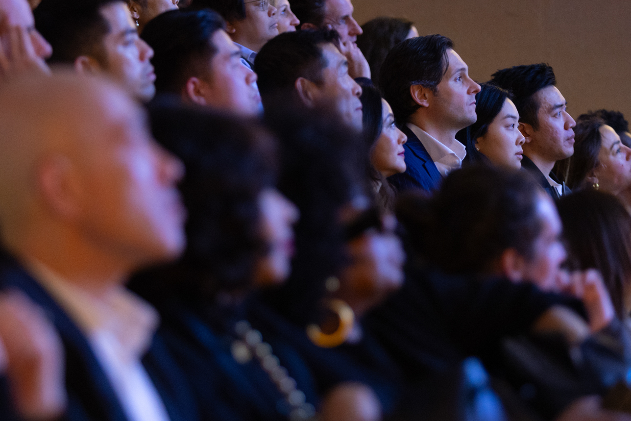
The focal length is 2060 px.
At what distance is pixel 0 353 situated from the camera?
5.73 feet

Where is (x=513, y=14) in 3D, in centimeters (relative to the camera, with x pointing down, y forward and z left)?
(-99, 1042, -100)

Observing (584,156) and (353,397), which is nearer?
(353,397)

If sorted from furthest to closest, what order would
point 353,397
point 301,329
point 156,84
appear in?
1. point 156,84
2. point 301,329
3. point 353,397

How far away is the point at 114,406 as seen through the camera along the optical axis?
1991 mm

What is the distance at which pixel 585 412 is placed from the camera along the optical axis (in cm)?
251

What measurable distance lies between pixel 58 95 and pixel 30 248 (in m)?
0.16

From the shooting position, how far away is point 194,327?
96.5 inches

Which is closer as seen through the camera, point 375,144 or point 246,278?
point 246,278

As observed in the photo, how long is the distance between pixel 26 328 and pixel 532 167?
17.2 feet

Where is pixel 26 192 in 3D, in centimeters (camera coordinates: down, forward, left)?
(-2, 214, 30)

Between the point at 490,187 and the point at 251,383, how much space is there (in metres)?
0.71

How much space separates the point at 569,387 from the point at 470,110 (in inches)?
154

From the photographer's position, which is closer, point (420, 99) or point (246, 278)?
point (246, 278)

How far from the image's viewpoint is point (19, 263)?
2.14 m

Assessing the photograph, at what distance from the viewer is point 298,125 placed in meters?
2.81

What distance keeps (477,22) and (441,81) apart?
3.99 m

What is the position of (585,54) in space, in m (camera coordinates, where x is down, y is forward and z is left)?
(-0.79, 10.37, -1.36)

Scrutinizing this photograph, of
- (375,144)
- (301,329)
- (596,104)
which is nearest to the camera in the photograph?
(301,329)

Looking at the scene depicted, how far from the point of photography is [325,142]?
280 centimetres

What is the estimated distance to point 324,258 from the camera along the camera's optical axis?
2.74m

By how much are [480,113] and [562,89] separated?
3700mm

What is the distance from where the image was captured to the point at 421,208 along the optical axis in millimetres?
3150
